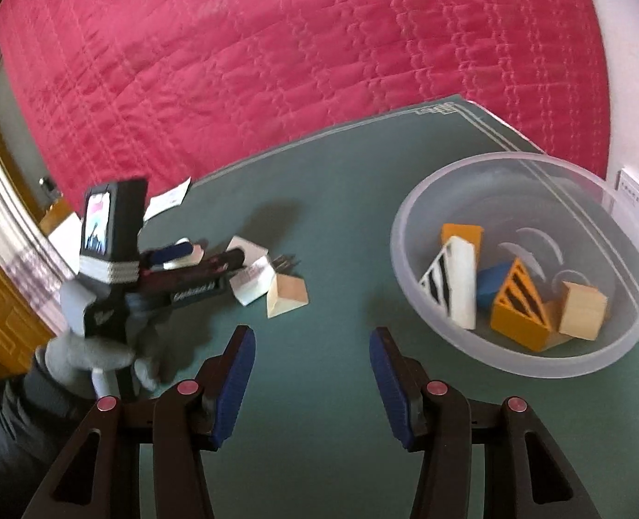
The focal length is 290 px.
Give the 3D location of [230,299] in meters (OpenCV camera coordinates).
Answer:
(-0.090, 0.040, 0.279)

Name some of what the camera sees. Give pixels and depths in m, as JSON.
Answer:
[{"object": "orange striped wedge", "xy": [520, 309], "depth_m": 0.134}]

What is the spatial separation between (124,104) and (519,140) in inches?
32.14

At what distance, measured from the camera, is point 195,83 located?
1.608 feet

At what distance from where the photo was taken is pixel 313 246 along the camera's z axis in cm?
29.2

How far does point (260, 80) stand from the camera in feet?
1.61

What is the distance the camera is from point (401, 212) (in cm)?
22.6

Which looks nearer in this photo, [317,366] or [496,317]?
[496,317]

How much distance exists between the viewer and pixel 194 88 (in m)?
0.50

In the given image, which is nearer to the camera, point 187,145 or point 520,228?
point 520,228

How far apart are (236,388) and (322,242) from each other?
0.716 ft

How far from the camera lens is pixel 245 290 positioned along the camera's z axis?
0.25 metres

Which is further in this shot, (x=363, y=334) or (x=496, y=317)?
(x=363, y=334)

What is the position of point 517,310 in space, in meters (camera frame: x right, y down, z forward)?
(0.114, 0.029, 0.134)

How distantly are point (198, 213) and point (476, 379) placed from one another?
48.2 cm

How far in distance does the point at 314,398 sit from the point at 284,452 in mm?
43

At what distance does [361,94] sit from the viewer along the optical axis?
50.0 centimetres

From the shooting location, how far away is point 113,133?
55.5 cm
